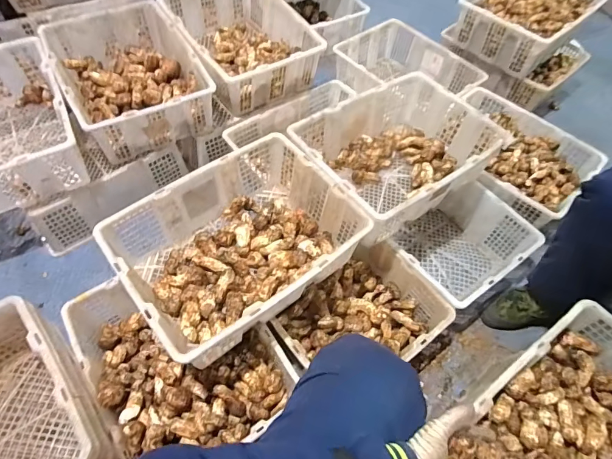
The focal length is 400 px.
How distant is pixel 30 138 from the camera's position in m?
1.18

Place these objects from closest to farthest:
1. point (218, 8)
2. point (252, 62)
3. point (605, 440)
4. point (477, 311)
point (605, 440)
point (477, 311)
point (252, 62)
point (218, 8)

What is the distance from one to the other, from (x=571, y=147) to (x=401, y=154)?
605 millimetres

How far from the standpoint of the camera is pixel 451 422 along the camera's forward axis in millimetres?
491

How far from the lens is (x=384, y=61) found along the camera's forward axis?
173.1cm

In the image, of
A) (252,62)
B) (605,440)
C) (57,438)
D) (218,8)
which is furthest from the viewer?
(218,8)

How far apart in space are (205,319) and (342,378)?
0.41 m

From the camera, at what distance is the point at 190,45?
118.3cm

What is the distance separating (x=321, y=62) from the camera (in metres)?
1.80

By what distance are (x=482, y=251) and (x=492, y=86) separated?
0.77 metres

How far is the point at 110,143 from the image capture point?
1075mm

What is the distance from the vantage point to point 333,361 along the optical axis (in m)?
0.57

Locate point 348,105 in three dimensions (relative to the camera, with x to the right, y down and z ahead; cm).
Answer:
(11.4, -33.5, 107.5)

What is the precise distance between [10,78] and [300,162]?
0.99 m

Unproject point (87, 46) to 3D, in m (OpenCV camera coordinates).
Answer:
(-0.699, -0.586, 1.275)

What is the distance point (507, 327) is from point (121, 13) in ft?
4.93

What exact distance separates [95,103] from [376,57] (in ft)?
3.75

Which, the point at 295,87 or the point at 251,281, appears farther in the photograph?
the point at 295,87

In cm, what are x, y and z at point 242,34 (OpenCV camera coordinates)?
(-23.3, -71.5, 145.8)

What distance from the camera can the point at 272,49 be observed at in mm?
1381

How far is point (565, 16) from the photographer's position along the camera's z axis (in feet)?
4.70

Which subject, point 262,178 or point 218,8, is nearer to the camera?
point 262,178

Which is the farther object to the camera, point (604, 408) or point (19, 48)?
point (19, 48)
